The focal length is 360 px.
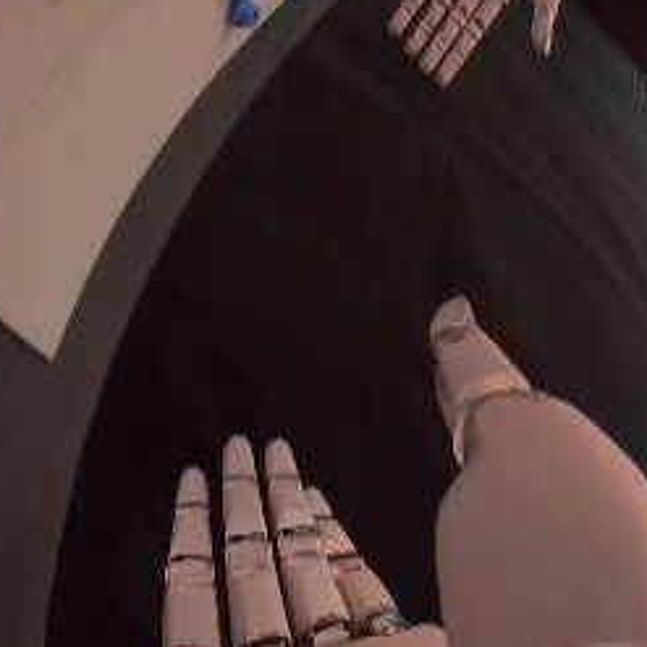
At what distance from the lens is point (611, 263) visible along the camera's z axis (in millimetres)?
1047

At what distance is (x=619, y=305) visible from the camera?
100.5 cm

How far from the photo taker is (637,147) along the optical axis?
139.3cm

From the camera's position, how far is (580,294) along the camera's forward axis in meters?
0.949

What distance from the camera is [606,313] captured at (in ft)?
3.182

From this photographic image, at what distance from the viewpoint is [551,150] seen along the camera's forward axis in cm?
109.3

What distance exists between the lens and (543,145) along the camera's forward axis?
1083 mm

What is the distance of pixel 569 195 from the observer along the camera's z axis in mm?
1059

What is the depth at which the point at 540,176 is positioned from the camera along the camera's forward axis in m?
1.033
